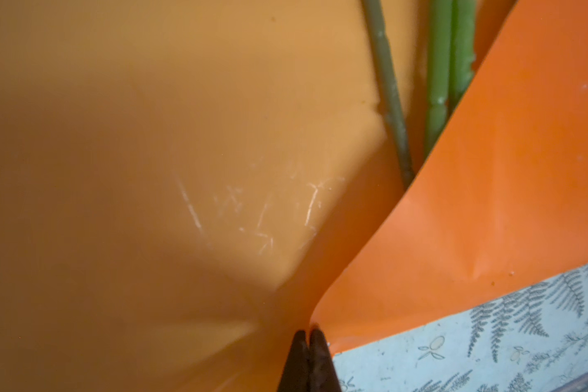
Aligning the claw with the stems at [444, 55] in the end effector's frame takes 0.038 metres to the right and 0.083 metres up.
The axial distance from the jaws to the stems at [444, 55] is 0.023 metres.
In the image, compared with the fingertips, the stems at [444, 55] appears higher.
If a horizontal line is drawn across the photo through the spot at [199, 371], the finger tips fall above it.
